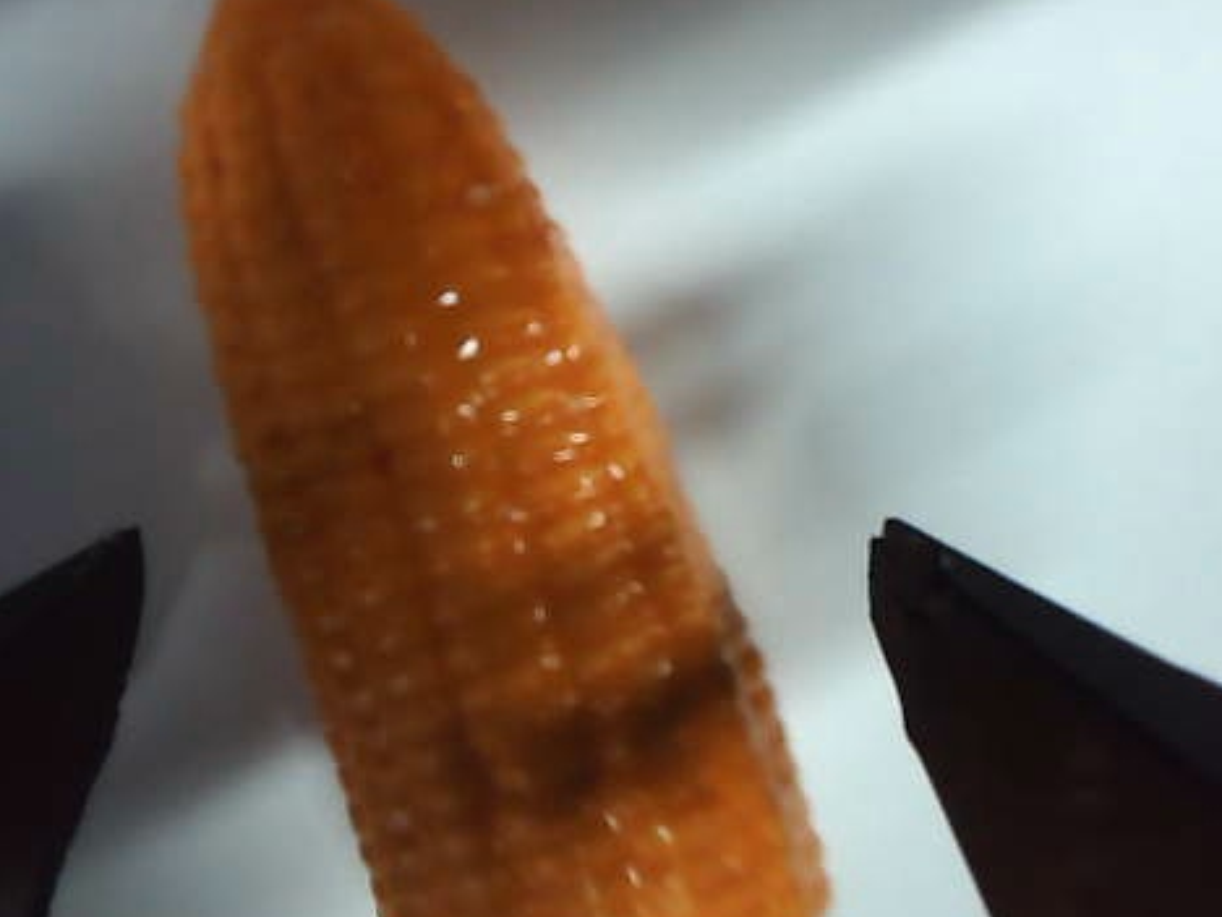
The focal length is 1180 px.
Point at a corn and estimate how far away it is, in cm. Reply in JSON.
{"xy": [479, 563], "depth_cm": 12.1}
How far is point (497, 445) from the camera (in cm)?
12.3
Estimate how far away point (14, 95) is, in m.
0.155
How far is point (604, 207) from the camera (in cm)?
16.7
